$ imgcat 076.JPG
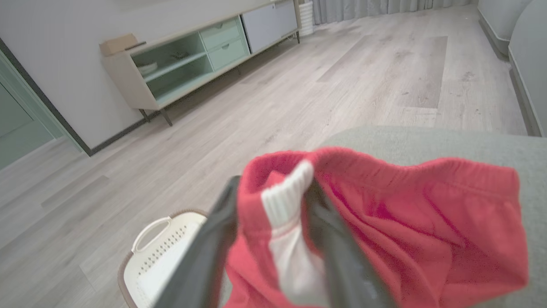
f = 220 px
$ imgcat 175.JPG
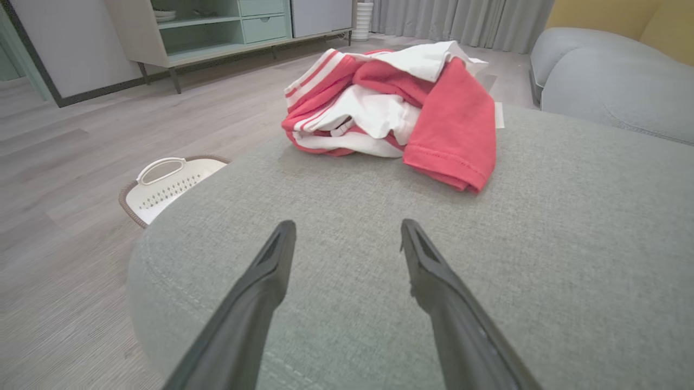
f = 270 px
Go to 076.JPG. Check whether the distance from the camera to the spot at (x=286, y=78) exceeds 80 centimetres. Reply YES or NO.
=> YES
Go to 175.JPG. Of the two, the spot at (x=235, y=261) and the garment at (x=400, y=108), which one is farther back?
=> the garment at (x=400, y=108)
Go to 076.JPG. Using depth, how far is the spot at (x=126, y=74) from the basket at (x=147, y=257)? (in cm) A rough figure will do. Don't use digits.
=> one hundred twenty-five centimetres
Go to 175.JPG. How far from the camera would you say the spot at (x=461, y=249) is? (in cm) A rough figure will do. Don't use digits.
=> seventeen centimetres
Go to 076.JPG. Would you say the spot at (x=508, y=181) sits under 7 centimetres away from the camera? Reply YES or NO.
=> NO
